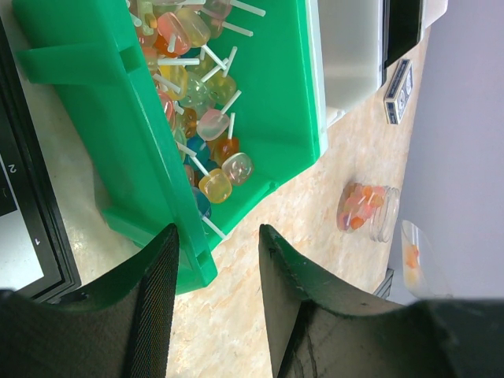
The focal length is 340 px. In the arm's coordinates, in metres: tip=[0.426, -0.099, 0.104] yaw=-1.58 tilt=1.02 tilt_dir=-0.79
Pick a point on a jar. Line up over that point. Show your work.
Jar: at (368, 206)
Where the gripper would land: (149, 211)
Gap right in the picture ~ 0.384 m
Gap up in the picture ~ -0.075 m
Picture right, in the arm's axes = (cos(yaw), sin(yaw)) = (cos(-1.58), sin(-1.58)) = (-0.009, -1.000)
Picture up, in the arm's axes = (-sin(yaw), cos(yaw)) = (1.000, -0.009)
Move = gap right * picture right + gap up * picture up = 0.384 * (-0.009, -1.000) + (-0.075) * (1.000, -0.009) = (-0.078, -0.383) m
New position = tip + move = (0.426, -0.099) + (-0.078, -0.383) = (0.348, -0.482) m
Length of the move = sqrt((-0.078)**2 + (-0.383)**2) = 0.391 m
Already lined up (within 0.02 m)? 0.391 >= 0.02, so no
